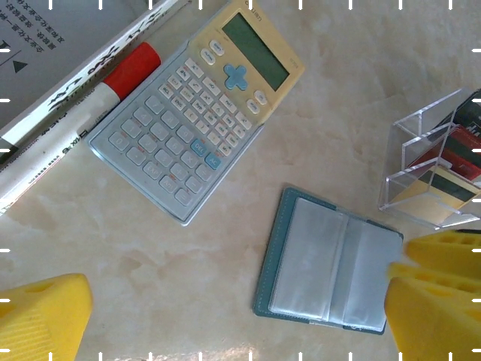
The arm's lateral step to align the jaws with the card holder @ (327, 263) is 7.8 centimetres to the right.
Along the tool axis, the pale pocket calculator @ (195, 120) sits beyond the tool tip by 12.6 centimetres.
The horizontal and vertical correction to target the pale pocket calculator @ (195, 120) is 2.8 centimetres to the left and 2.3 centimetres up.
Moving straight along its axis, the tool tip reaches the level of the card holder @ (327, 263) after 13.0 centimetres.
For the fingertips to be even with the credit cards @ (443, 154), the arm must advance 19.2 centimetres.
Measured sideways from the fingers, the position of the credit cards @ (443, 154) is 19.5 centimetres to the right.
